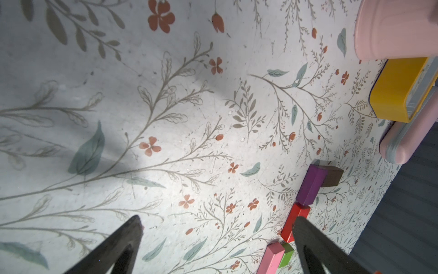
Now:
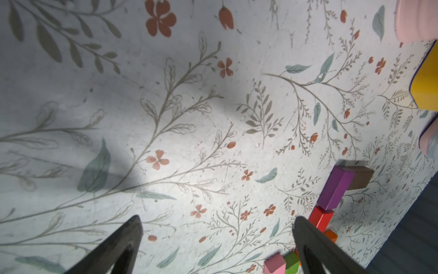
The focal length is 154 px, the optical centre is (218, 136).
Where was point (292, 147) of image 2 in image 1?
[273, 144]
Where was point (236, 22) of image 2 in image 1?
[226, 27]
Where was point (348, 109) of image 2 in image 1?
[320, 113]
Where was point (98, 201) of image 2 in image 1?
[88, 184]
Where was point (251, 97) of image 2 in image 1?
[238, 94]
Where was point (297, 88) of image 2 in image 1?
[277, 90]
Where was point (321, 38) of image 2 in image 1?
[296, 49]
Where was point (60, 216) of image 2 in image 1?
[47, 199]
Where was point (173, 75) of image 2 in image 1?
[169, 67]
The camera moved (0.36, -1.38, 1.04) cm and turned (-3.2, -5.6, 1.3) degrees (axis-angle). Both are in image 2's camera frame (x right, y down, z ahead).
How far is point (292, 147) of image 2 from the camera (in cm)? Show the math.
In image 1: (273, 144)
Lens distortion: small
Corrected for the turn = (273, 144) rotated by (3.2, 5.6, -1.3) degrees = (291, 134)
Shift in y = 134 - 147 = -13 px
Pixels from centre = 134 - 136 = -2 px
Depth = (focal length * move down - pixels from centre * move ahead) / shift = (154 * (-1.38) - (-2) * 1.04) / (-13) = (-212.52 - (-2.08)) / (-13) = -210.44 / (-13) = 16.2 cm
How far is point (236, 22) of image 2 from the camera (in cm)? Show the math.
In image 1: (226, 27)
Lens distortion: small, but non-square pixels can throw off triangulation
Depth by eye: about 9.7 cm
